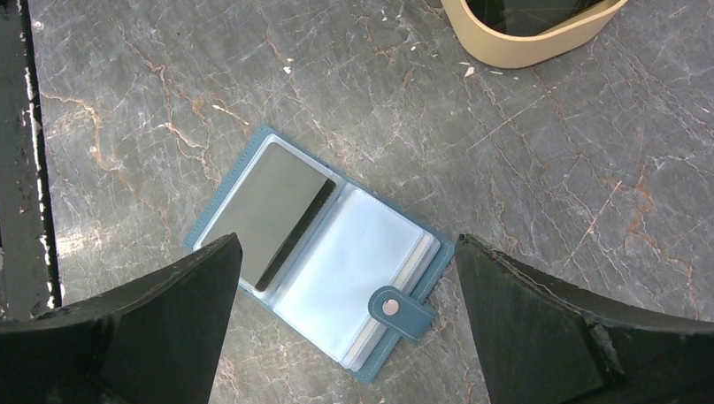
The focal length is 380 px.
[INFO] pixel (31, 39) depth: 13 inches
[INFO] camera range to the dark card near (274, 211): 10 inches
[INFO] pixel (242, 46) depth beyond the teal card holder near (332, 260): 2 inches
